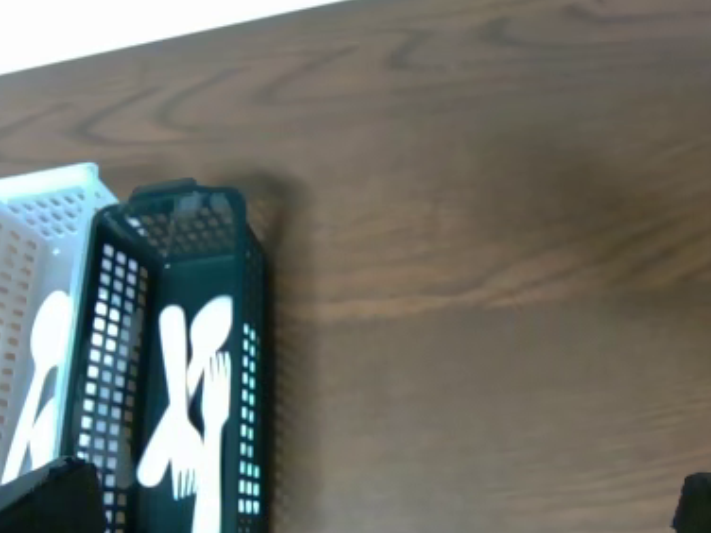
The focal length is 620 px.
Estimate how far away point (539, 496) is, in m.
0.41
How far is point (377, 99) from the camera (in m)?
0.57
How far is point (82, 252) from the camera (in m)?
0.45
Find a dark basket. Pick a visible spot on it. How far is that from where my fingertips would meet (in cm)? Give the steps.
Where the fingertips would meet: at (382, 513), depth ≈ 9.5 cm
Dark basket: at (173, 254), depth ≈ 52.5 cm
Ahead = object depth − fingertip depth = 52.5 − 9.5 = 43.0 cm
Right of the fingertips ≈ -18.0 cm
Down from the fingertips ≈ -6.4 cm
Distance = √(ahead² + right² + down²) = √(43.0² + (-18.0)² + (-6.4)²) = 47.1 cm
